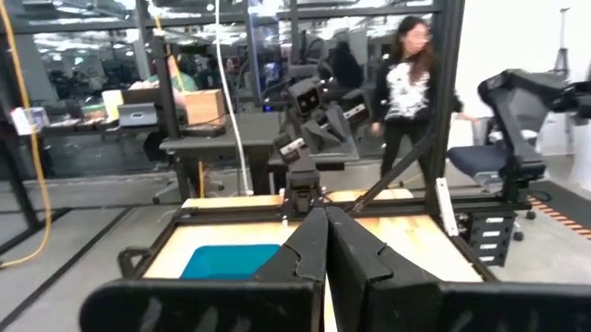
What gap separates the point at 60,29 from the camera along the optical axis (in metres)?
2.75

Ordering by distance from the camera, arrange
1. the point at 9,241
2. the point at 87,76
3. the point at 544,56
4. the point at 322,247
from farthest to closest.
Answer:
the point at 87,76, the point at 544,56, the point at 9,241, the point at 322,247

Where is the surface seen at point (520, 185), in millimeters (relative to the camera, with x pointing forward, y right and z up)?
(830, 623, -48)

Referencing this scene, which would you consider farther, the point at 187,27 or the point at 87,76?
the point at 87,76

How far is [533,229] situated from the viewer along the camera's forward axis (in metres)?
2.07

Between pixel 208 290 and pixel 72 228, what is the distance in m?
3.15

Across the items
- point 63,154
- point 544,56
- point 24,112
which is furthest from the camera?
point 63,154

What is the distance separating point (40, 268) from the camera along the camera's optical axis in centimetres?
202.2

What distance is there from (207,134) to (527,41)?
2.89m

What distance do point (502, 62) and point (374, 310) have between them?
3.30 meters

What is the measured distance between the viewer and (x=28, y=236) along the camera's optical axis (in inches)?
95.12

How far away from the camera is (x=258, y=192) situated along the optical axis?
4.023ft

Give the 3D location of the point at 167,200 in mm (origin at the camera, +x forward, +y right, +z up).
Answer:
(2899, -1272, -310)

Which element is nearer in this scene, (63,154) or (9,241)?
(9,241)

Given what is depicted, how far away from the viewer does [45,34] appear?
2760 mm

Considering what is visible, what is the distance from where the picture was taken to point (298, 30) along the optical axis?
116.10 inches

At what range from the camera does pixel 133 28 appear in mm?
2814

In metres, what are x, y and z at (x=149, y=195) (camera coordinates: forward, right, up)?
(3.003, -1.506, -0.275)

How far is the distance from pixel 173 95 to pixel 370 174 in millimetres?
2367

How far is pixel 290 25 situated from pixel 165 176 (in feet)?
7.11

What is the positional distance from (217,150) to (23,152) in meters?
2.94

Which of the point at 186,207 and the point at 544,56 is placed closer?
the point at 186,207

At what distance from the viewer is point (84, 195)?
10.099ft
